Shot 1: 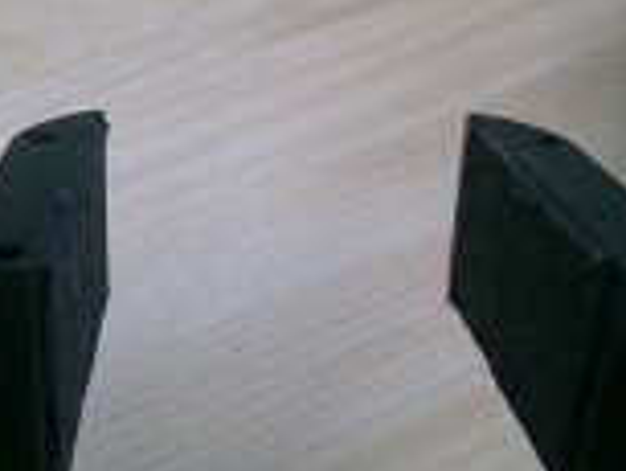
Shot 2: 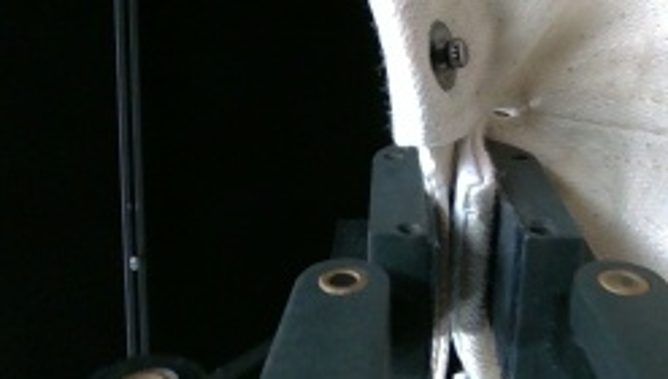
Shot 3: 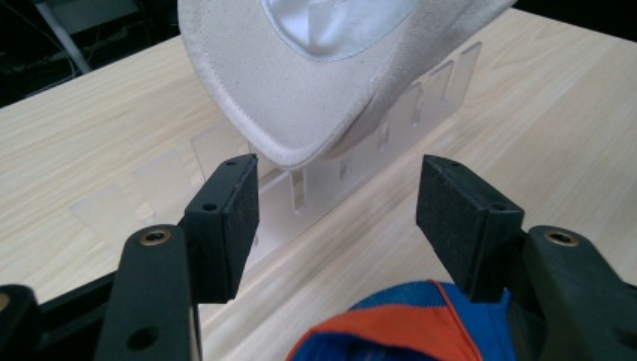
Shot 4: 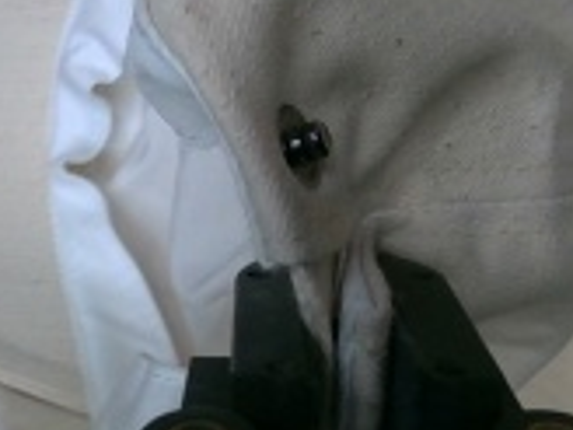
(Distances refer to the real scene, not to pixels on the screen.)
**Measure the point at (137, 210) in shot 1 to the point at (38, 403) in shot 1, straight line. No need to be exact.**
9cm

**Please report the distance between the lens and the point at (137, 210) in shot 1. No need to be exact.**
16cm

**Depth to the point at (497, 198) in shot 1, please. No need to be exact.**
10cm

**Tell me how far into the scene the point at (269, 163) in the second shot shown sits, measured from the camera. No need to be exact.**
119cm

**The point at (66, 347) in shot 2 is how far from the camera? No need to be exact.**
115cm

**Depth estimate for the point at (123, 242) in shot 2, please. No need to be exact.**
114cm

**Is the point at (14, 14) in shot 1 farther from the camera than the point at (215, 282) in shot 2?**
no

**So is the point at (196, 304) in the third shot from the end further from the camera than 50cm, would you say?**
yes

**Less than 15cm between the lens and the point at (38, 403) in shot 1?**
yes

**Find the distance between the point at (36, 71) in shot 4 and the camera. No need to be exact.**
27cm

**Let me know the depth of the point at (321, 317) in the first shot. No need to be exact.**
16cm

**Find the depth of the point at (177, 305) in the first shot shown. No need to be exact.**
16cm

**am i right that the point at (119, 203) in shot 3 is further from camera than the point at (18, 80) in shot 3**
no

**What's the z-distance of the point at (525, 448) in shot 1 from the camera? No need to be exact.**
16cm

